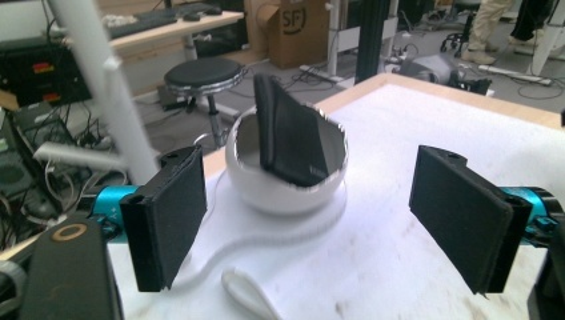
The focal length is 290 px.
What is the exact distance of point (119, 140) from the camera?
7.90 inches

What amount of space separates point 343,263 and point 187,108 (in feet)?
6.57

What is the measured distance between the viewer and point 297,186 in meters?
0.28

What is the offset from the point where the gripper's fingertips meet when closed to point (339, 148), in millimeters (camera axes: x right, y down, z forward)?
(54, -20, 213)

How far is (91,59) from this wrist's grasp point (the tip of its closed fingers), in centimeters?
15.0

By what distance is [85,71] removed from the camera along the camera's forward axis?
0.17 m

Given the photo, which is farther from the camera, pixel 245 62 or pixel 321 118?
pixel 245 62

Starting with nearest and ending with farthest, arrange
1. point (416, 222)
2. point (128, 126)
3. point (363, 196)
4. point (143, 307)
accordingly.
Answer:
point (128, 126) → point (143, 307) → point (416, 222) → point (363, 196)

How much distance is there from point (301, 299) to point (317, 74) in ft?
7.82

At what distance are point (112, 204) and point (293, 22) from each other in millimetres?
2689

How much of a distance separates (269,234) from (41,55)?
2530mm

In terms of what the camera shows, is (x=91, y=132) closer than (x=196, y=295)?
No

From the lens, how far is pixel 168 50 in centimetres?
169.0

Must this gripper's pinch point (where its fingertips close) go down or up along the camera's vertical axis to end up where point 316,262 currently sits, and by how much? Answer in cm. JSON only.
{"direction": "down", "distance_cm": 9.6}

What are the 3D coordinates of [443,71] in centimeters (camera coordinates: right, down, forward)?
(104.3, -57.7, 187.0)

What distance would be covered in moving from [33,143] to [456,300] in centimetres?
159.7

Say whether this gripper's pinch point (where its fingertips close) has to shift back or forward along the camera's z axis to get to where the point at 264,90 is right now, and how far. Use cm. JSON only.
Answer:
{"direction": "forward", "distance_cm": 15.8}

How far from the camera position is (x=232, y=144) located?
29.4 centimetres

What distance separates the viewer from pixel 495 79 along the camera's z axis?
2310mm

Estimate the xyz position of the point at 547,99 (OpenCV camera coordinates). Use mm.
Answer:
(1842, -423, 2002)

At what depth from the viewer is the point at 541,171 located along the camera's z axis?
1.275ft

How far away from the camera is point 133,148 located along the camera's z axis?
0.673 feet

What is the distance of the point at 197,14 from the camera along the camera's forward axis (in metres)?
1.48

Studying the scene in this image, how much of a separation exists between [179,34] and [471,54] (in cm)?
253.9

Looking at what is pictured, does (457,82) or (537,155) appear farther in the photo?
(457,82)

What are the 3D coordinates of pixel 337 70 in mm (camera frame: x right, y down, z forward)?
(488, -798, 2561)

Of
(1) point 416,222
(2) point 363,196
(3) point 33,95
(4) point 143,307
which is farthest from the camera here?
(3) point 33,95
